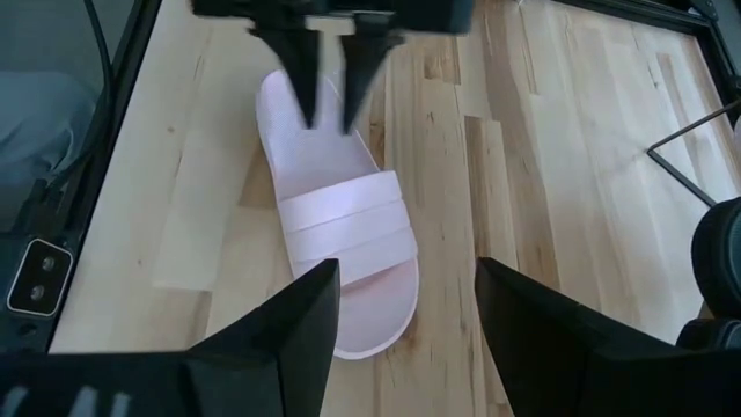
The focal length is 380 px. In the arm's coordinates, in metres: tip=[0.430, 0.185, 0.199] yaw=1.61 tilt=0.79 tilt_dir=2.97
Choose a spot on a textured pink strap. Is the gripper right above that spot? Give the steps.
Textured pink strap: pixel (368, 191)
Where the gripper would land: (337, 335)
Error right in the image: about 0.011 m
Error up in the image: about 0.094 m
Image right, in the arm's axes = (cos(yaw), sin(yaw)) = (cos(1.61), sin(1.61)) = (-0.039, 0.999)
Image up, in the arm's axes = (-sin(yaw), cos(yaw)) = (-0.999, -0.039)
Move = error right * image right + error up * image up = 0.011 * (-0.039, 0.999) + 0.094 * (-0.999, -0.039) = (-0.094, 0.007) m
Goal = tip + move = (0.430, 0.185) + (-0.094, 0.007) = (0.336, 0.192) m
Distance to move = sqrt((-0.094)^2 + 0.007^2) = 0.094 m
Lined up (within 0.02 m)? 0.094 >= 0.02, so no
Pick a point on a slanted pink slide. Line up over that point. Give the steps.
Slanted pink slide: pixel (340, 204)
Where the gripper would land: (337, 335)
Error right in the image: about -0.009 m
Error up in the image: about 0.081 m
Image right, in the arm's axes = (cos(yaw), sin(yaw)) = (cos(1.61), sin(1.61)) = (-0.039, 0.999)
Image up, in the arm's axes = (-sin(yaw), cos(yaw)) = (-0.999, -0.039)
Move = error right * image right + error up * image up = -0.009 * (-0.039, 0.999) + 0.081 * (-0.999, -0.039) = (-0.081, -0.012) m
Goal = tip + move = (0.430, 0.185) + (-0.081, -0.012) = (0.349, 0.173) m
Distance to move = sqrt((-0.081)^2 + (-0.012)^2) = 0.082 m
Lined up already (within 0.02 m)? 0.082 >= 0.02, so no
